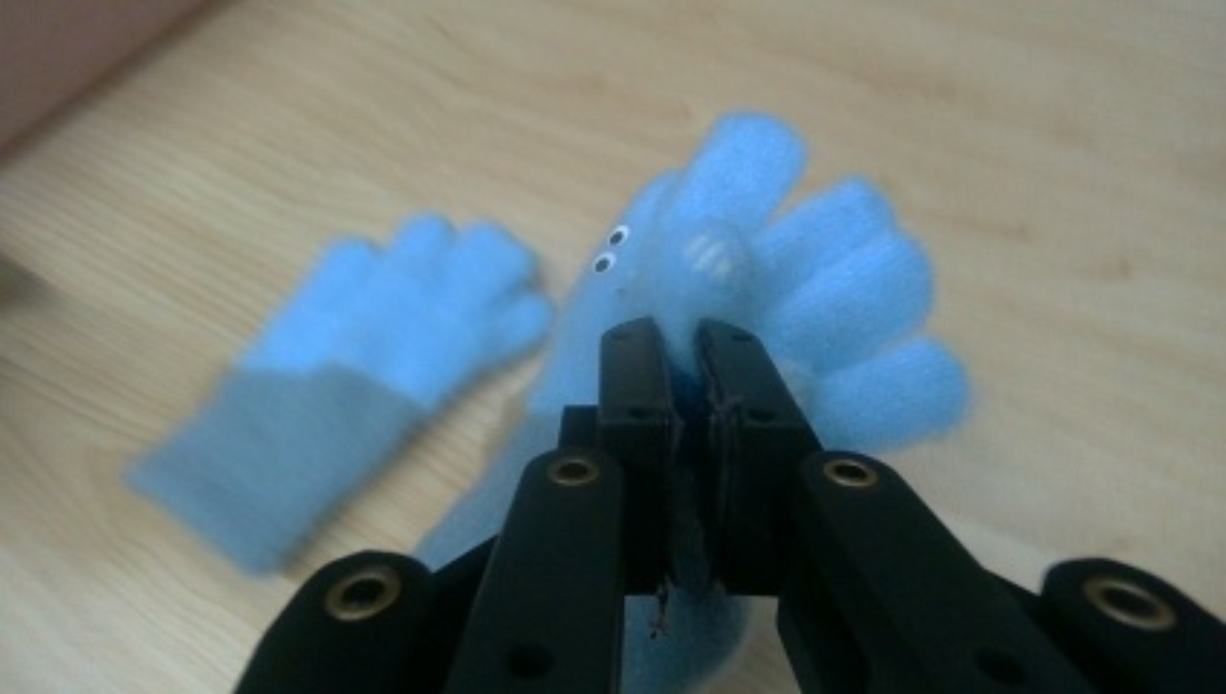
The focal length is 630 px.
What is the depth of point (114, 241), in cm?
23.9
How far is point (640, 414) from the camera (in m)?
0.08
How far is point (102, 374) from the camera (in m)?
0.21
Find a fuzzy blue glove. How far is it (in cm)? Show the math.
Location: (412, 313)
Edge pixels: (177, 515), (503, 234)
Size in pixels = sqrt((503 - 177)^2 + (515 - 234)^2) = 430 px
Actual size ≈ 12.7 cm
Distance = focal length * actual size / size in pixels = 630 * 12.7 / 430 = 18.6 cm
